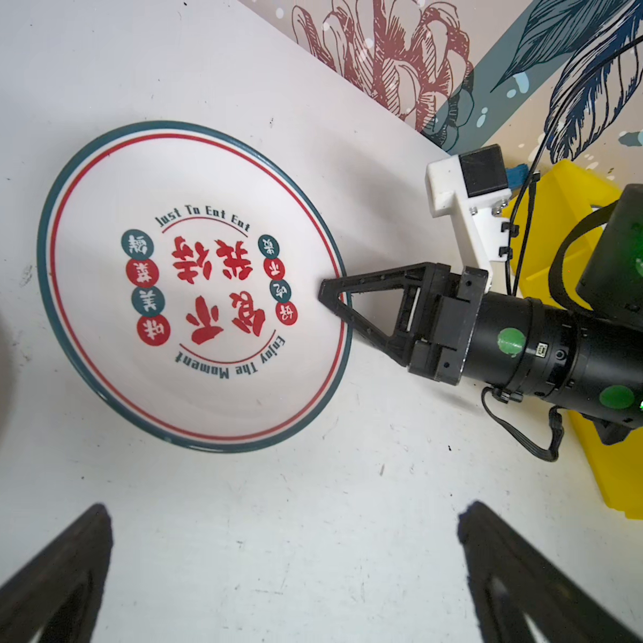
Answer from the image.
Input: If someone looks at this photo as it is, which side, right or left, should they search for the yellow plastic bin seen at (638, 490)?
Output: Right
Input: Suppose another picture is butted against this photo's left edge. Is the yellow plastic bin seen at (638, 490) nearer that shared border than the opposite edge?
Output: No
